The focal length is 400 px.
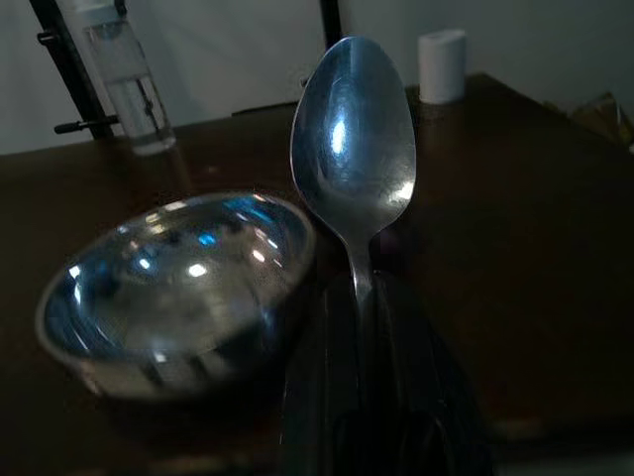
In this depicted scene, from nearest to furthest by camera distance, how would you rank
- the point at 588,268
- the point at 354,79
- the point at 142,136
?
the point at 354,79 < the point at 588,268 < the point at 142,136

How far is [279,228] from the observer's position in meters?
0.279

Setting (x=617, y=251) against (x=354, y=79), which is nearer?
(x=354, y=79)

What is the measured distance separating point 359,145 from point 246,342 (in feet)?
0.380

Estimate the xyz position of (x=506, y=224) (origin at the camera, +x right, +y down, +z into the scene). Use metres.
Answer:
(0.161, -0.006, 0.341)

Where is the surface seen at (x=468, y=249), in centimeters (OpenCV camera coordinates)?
(11.8, 1.4, 31.5)

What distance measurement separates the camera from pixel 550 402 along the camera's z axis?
19.6cm

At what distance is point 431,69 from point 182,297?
539 mm

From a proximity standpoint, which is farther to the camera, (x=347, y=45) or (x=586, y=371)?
(x=586, y=371)

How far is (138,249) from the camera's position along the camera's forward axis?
0.291m

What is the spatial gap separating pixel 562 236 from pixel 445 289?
4.59 inches

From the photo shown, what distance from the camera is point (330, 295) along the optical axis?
9.0 centimetres

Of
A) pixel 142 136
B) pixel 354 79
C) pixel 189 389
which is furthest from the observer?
pixel 142 136

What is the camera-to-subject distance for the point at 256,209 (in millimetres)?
294

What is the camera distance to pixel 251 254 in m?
0.289

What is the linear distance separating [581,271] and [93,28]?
63.9 cm

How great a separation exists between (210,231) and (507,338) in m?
0.210

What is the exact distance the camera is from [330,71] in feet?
0.430

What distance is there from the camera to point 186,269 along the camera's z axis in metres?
0.294

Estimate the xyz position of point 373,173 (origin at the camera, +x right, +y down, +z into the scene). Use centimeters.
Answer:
(1.9, -1.9, 13.1)

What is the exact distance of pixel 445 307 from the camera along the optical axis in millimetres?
261

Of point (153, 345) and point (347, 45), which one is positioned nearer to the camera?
point (347, 45)

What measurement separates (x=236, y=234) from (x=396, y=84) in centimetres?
19.2
